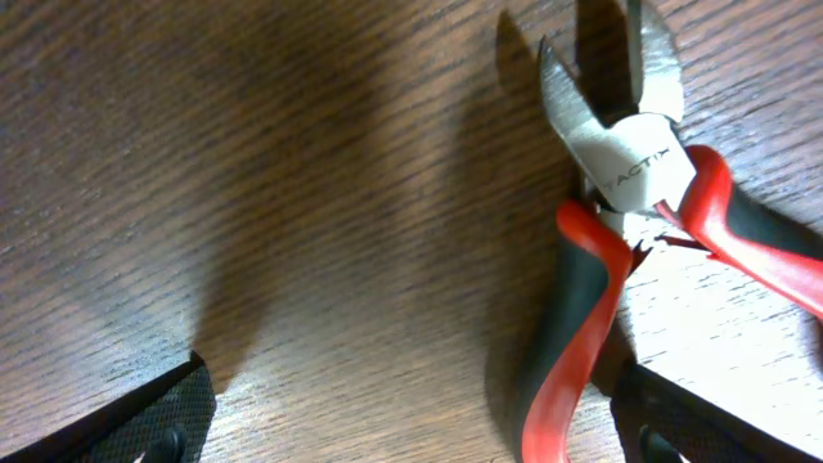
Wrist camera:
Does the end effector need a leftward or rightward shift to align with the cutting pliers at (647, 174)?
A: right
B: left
A: right
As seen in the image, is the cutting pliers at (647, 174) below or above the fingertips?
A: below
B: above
B: above
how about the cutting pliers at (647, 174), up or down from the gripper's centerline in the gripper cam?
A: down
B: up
B: up
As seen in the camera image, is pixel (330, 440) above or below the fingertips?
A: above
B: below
B: below
